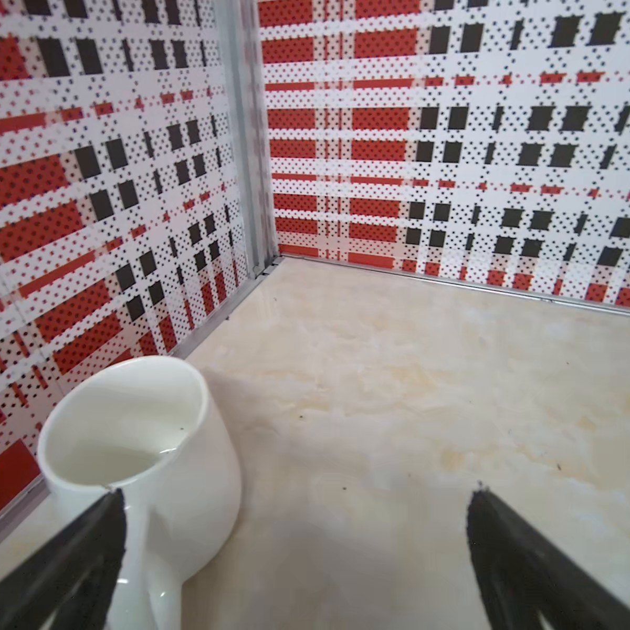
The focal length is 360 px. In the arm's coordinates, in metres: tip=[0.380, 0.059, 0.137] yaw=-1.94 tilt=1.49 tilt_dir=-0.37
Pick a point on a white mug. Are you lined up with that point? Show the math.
White mug: at (140, 436)
Where the gripper would land, going straight down: below the image
Gap right in the image ≈ -0.102 m
Gap up in the image ≈ 0.104 m
Image right, in the arm's axes = (cos(yaw), sin(yaw)) = (cos(-1.94), sin(-1.94)) = (-0.361, -0.933)
Image up, in the arm's axes = (-sin(yaw), cos(yaw)) = (0.933, -0.361)
Move = gap right · image right + gap up · image up = -0.102 · (-0.361, -0.933) + 0.104 · (0.933, -0.361) = (0.134, 0.058) m
Goal = tip + move = (0.380, 0.059) + (0.134, 0.058) = (0.514, 0.117) m
Length of the move = √(0.134² + 0.058²) = 0.146 m
Lined up (within 0.02 m)? 0.146 ≥ 0.02, so no
